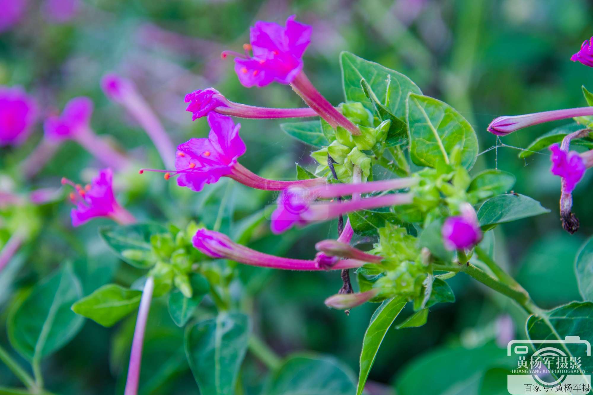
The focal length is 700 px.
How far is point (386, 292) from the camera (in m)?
0.228
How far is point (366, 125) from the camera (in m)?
0.243
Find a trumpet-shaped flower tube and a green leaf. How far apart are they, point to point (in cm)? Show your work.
Trumpet-shaped flower tube: at (220, 161), depth ≈ 23.6 cm
Green leaf: at (46, 315), depth ≈ 31.4 cm
Offset in the image plane ≈ 10.8 cm
Depth offset = 31.4 - 23.6 = 7.8 cm
Distance = sqrt(offset in the image plane^2 + depth offset^2) = sqrt(10.8^2 + 7.8^2) = 13.3 cm
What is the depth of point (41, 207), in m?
0.351
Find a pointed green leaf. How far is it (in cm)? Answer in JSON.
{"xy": [376, 335], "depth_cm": 23.4}
